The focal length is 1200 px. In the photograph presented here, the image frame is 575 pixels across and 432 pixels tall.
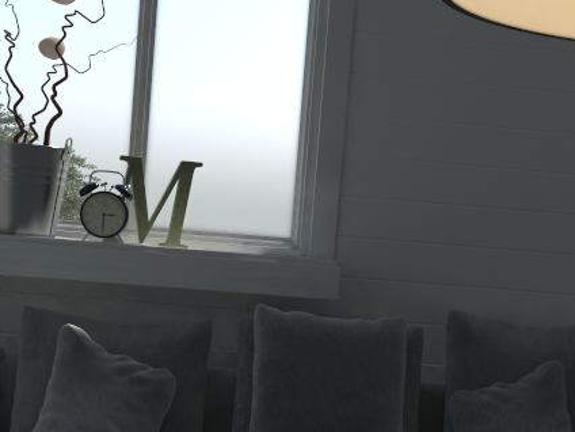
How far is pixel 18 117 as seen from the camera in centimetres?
409

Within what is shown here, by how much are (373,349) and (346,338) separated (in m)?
0.09

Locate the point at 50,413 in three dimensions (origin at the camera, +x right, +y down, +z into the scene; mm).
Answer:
(-713, 595, 3615)

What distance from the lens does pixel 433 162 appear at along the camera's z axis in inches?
174

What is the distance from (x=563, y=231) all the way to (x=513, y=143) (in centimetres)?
38

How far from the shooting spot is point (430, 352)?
174 inches

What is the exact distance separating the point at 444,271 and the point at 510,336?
0.49 meters

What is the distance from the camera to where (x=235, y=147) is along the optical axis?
445 centimetres

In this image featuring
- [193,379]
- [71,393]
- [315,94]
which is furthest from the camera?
[315,94]

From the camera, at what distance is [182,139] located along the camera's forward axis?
4448mm

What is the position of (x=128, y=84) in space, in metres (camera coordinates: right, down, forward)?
(-0.58, -0.47, 4.44)

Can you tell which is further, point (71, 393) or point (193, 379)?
point (193, 379)

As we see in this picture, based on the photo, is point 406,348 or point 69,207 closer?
point 406,348

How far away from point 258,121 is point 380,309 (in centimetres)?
82

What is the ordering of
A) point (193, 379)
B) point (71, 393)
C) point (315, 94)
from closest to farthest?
point (71, 393) < point (193, 379) < point (315, 94)

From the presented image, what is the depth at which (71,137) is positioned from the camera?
419 cm

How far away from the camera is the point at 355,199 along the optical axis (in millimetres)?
4402

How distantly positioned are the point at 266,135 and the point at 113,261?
0.78 metres

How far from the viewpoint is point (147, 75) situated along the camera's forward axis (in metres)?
4.42

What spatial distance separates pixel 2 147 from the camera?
4087mm

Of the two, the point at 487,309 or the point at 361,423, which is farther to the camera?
the point at 487,309

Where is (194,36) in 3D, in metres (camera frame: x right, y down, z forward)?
(-0.34, -0.65, 4.45)

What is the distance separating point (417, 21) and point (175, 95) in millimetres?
920
